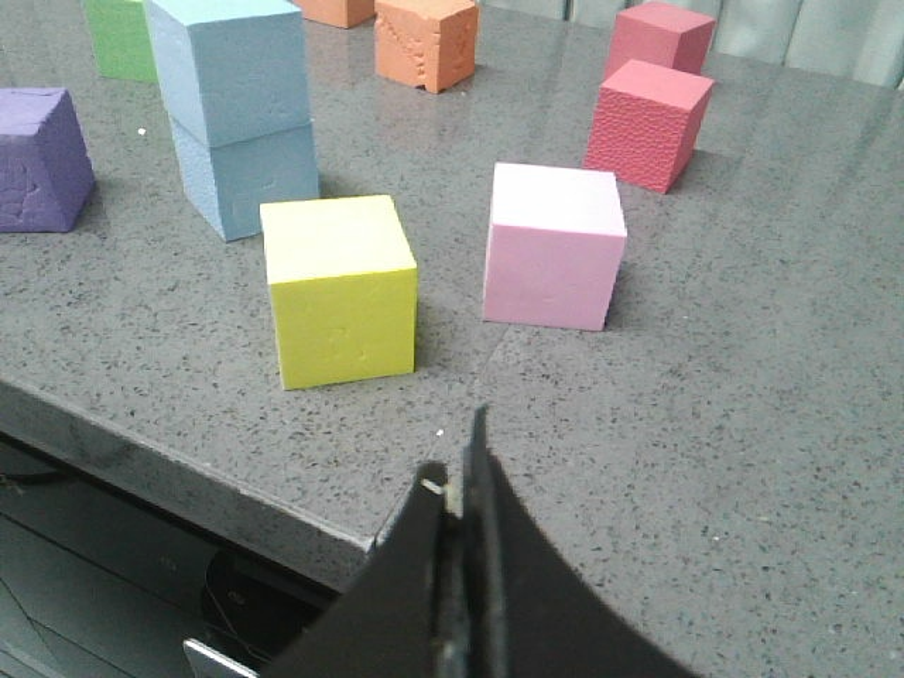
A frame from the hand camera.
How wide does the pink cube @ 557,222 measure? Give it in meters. 0.063 meters
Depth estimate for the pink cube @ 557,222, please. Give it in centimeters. 32.4 centimeters
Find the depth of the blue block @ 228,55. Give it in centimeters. 33.6 centimeters
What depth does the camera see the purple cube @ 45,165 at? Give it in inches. 14.6 inches
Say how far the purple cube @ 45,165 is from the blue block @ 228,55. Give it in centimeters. 12.1 centimeters
